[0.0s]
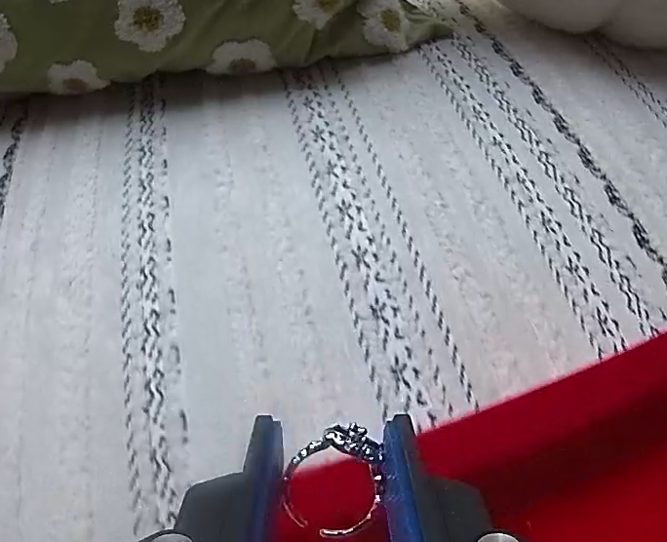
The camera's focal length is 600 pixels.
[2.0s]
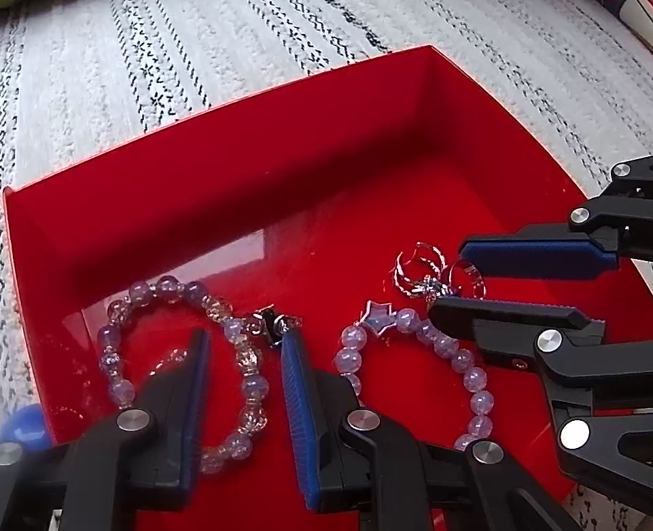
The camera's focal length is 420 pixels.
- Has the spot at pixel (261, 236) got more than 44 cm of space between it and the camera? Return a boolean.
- false
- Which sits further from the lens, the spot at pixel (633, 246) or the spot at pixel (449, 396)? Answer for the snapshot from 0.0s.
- the spot at pixel (633, 246)
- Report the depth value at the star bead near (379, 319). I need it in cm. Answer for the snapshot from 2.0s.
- 16.4 cm
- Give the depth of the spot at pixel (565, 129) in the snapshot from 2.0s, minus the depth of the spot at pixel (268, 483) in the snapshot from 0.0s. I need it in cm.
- 15.9 cm
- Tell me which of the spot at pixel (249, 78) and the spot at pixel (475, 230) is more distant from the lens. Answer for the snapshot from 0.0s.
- the spot at pixel (249, 78)
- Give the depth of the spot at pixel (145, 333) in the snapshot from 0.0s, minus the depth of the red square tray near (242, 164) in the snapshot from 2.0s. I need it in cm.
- 9.8 cm
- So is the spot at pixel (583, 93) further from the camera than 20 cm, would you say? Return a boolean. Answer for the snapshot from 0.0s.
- true
